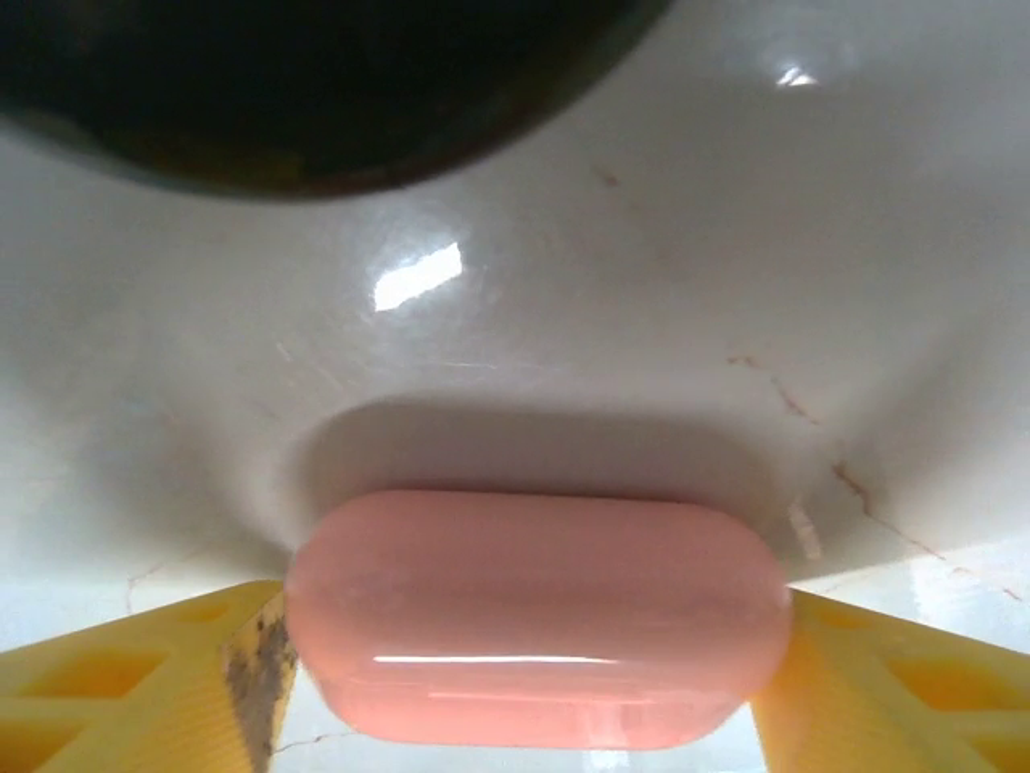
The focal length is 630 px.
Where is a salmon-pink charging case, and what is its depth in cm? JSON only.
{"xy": [456, 619], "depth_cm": 6.6}
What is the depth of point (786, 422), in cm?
7.1
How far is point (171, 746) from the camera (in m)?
0.06
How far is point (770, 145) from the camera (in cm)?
4.8
